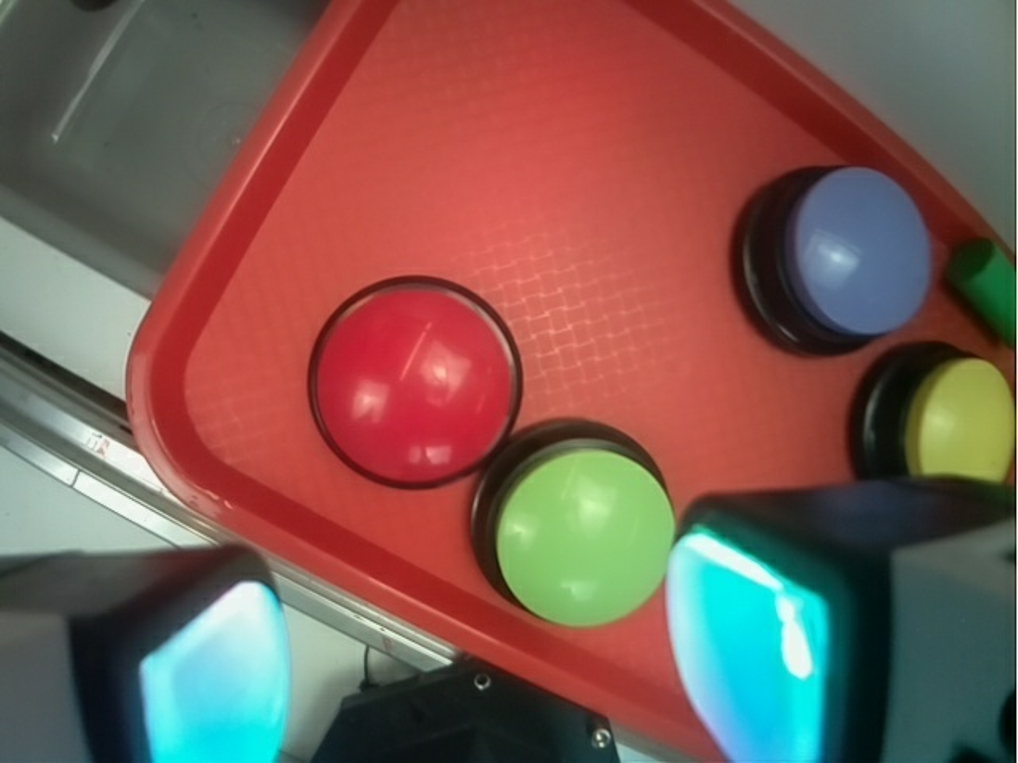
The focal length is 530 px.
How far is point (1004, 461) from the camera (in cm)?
21.9
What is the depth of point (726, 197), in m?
0.232
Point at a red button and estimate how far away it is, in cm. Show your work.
Location: (415, 382)
Edges: (341, 457), (488, 310)
Size in the image = √((488 - 341)² + (457 - 310)²) = 208 px
Physical size ≈ 7.7 cm
Depth = focal length · physical size / size in the image = 530 · 7.7 / 208 = 19.6 cm
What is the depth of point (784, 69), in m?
0.218
